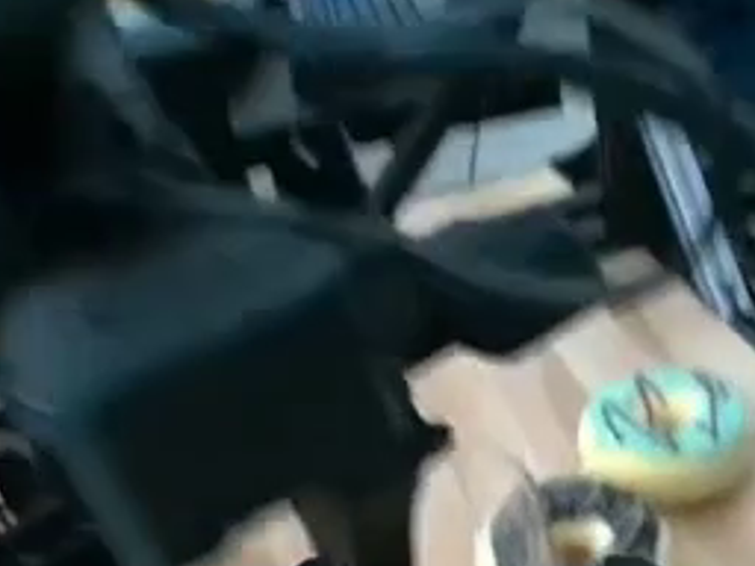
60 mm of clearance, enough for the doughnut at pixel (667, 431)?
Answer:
No
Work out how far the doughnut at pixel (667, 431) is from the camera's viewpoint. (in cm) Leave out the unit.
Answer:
44.1
